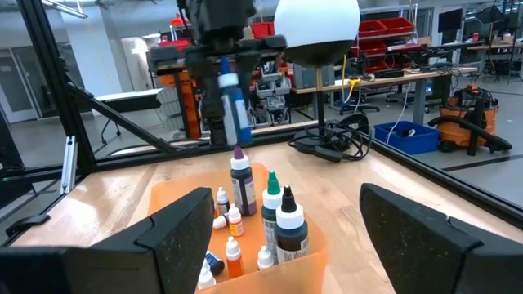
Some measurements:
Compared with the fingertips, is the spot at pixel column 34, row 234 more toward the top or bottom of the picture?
The spot at pixel column 34, row 234 is closer to the bottom edge than the fingertips.

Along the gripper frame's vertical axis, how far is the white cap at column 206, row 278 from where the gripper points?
Shift 0.166 m down.

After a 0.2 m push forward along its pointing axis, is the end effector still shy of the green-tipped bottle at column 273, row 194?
No

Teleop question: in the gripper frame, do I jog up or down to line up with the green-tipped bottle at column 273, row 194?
Move the gripper down.

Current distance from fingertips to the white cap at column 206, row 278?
About 0.212 m straight-line.

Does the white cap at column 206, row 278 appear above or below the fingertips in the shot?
The white cap at column 206, row 278 appears below the fingertips in the shot.

